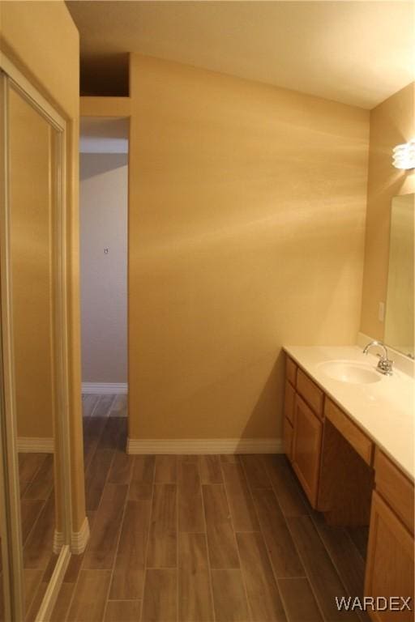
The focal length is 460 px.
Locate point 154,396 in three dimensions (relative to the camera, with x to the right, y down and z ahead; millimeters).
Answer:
(-368, 592, 3164)

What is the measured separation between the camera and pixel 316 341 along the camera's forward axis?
319cm

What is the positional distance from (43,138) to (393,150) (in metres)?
1.91

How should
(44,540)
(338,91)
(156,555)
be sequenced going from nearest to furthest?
1. (44,540)
2. (156,555)
3. (338,91)

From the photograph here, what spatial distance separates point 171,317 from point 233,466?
3.55 ft

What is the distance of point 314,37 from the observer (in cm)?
222

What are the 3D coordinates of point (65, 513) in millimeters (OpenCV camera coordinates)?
(-647, 923, 2078)

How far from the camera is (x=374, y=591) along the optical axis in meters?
1.67

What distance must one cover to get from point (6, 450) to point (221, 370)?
1.92 meters

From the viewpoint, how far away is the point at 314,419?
2428mm

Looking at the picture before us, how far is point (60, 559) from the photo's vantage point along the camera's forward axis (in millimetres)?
2020

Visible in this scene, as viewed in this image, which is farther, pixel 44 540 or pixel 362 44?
pixel 362 44

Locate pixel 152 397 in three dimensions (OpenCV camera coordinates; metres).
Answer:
(-0.38, 0.60, 3.16)

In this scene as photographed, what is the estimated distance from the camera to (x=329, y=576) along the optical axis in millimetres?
2068

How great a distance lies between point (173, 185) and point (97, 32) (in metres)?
0.95

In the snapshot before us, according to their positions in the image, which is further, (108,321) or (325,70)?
(108,321)

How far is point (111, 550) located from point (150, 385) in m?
1.14

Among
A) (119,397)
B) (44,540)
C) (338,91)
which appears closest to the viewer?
(44,540)

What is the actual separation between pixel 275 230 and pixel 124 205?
5.96 ft

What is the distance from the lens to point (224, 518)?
2480mm

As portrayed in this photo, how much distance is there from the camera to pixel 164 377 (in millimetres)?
3150

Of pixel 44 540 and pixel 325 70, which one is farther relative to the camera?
pixel 325 70

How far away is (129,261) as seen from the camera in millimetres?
3021
